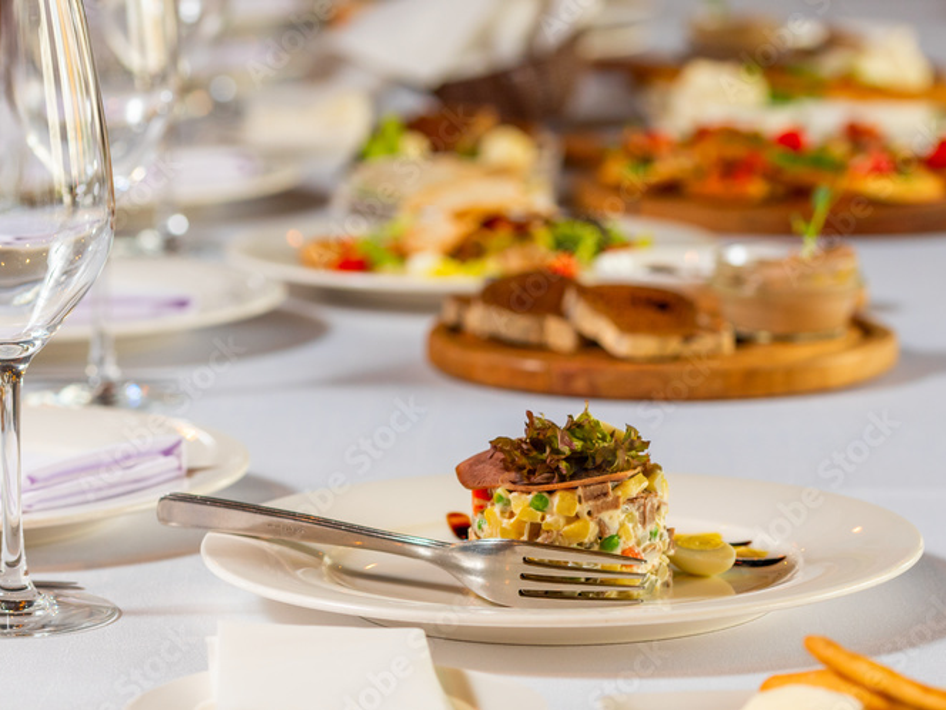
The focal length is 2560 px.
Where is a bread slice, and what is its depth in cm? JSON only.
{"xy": [644, 322], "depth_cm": 143.4}
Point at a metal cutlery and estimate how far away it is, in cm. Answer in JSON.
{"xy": [462, 562], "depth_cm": 99.2}
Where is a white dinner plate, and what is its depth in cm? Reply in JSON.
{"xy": [693, 603], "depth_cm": 95.0}
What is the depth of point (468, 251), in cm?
171.7
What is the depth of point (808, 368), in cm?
143.4
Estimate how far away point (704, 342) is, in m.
1.444
